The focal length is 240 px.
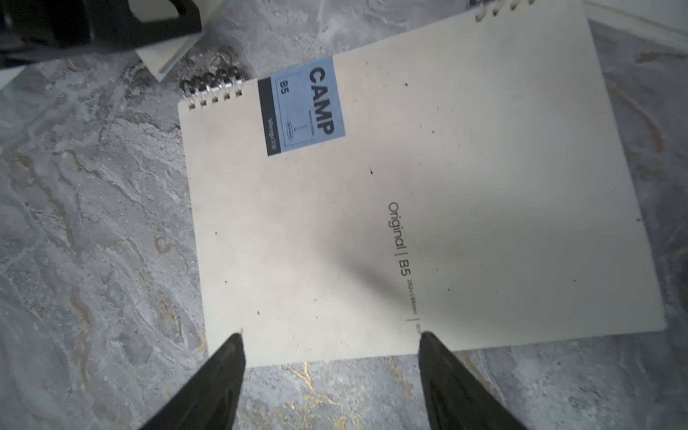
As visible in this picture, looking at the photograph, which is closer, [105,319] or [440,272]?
[440,272]

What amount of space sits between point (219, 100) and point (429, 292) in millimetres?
191

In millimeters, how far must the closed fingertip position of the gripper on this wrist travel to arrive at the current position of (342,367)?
76

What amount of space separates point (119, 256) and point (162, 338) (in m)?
0.069

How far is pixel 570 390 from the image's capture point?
0.443 feet

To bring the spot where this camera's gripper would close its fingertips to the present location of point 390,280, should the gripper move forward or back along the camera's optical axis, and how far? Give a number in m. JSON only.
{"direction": "forward", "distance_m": 0.057}

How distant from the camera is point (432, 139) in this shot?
0.500ft

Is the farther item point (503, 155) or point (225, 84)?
point (225, 84)

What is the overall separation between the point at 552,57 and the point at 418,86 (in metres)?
0.079

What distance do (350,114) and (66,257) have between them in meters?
0.254

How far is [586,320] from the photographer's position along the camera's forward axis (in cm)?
13.5

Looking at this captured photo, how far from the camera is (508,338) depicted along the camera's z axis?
14.1 cm

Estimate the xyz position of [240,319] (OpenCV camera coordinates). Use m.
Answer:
(-0.065, 0.070, 0.167)

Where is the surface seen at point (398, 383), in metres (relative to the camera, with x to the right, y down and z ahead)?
(0.040, 0.101, 0.150)

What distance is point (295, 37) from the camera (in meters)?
0.173

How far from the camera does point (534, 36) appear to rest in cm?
14.7

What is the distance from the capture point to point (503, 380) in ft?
0.461

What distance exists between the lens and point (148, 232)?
0.185 m

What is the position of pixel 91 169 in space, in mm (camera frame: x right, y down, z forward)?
(-198, -32, 197)

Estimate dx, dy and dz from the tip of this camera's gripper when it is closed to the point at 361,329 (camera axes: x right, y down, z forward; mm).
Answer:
(17, 20, 59)

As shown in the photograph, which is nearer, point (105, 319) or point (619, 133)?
point (619, 133)

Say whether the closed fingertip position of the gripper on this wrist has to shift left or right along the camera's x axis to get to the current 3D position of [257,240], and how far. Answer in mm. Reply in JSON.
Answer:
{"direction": "left", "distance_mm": 54}

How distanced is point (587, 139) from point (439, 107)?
0.085 metres

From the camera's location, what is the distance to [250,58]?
0.177 meters

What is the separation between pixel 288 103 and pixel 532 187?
163 mm
